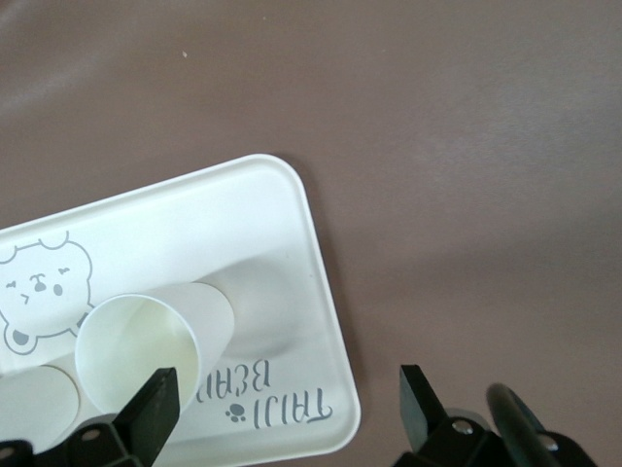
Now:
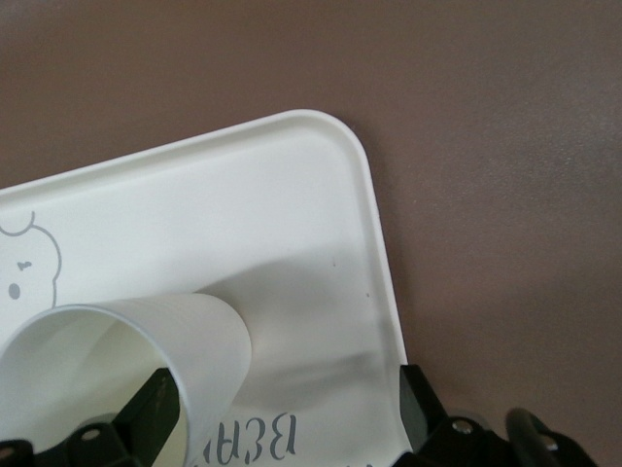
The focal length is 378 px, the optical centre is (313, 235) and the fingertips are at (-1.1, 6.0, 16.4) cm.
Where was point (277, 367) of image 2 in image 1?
[253, 329]
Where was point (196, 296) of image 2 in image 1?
[194, 284]
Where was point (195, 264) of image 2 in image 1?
[190, 263]
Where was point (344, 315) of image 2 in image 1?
[296, 290]
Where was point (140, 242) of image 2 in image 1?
[148, 250]
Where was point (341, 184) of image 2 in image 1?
[288, 203]
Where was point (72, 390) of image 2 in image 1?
[118, 350]
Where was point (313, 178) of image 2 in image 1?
[268, 199]
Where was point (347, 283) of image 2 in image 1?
[297, 268]
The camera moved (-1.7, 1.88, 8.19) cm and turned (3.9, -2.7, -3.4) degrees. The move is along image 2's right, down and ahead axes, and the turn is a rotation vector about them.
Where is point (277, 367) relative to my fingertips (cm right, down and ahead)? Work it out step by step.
Same point in image 1: (253, 329)
Lens distortion: small
Corrected for the turn = (253, 329) rotated by (-3.9, 2.7, 3.4) degrees = (264, 353)
Parallax in y = 353 - 367 = -14 px
Pixels from centre = 353 - 235 = 118 px
Depth = (focal length * move down - pixels from centre * move ahead) / parallax = (378 * 1.88 - 118 * 8.19) / (-14) = (710.64 - 966.42) / (-14) = -255.78 / (-14) = 18.3 cm
Right of the camera = (x - centre x) * depth / focal length = (277 - 313) * 18.3 / 378 = -1.7 cm
Down from the camera = (y - centre y) * depth / focal length = (367 - 235) * 18.3 / 378 = 6.4 cm
From the fingertips = (right, down, depth) - fingertips = (-1.7, 6.4, 18.3) - (-1.1, 6.0, 16.4) = (-0.6, 0.4, 1.9) cm
Would closing now pinch that exact spot? no
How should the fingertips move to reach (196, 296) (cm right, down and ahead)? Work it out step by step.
Same point in image 1: (194, 284)
Lens distortion: small, but the parallax is too slight for a reliable depth
Depth by eye ≈ 17.5 cm
Right of the camera = (x - centre x) * depth / focal length = (196 - 313) * 17.5 / 378 = -5.4 cm
Down from the camera = (y - centre y) * depth / focal length = (296 - 235) * 17.5 / 378 = 2.8 cm
From the fingertips = (right, down, depth) - fingertips = (-5.4, 2.8, 17.5) - (-1.1, 6.0, 16.4) = (-4.3, -3.2, 1.1) cm
Would closing now pinch that exact spot? no
